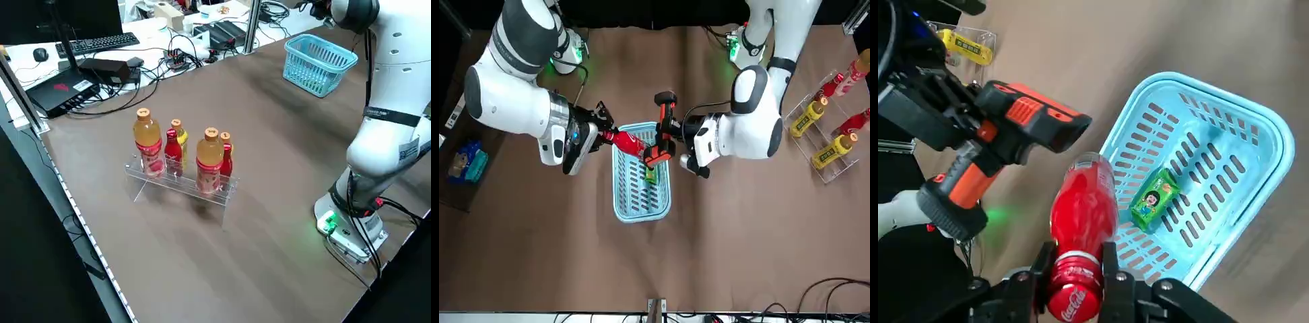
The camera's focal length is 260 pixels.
- Can you measure the spot at [981, 308] to the spot at [1224, 298]? (in cm) No need to be exact. Answer in JSON.
- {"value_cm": 51}
- Give me the depth of the spot at [1022, 129]. (in cm) No need to be exact. Answer in JSON.
- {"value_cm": 25}
- Which is at a greater distance from the camera, the basket @ [1256, 129] or the snack @ [1154, 200]? Answer in JSON.
- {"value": "snack"}
- Compute the depth of the spot at [981, 308] in camera coordinates. (in cm) No need to be exact. Answer in JSON.
- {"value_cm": 10}
- From the basket @ [1256, 129], how far is the snack @ [1154, 200]? (in cm) No need to be exact. Answer in JSON.
- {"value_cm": 24}
- Estimate the real-world distance between the spot at [949, 154] and the spot at [1036, 137]. (in cm) No need to be exact. Answer in JSON.
- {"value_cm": 104}
- Give the depth of the spot at [1063, 227] relative to the camera. (in cm) No need to be exact. Answer in JSON.
- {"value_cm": 16}
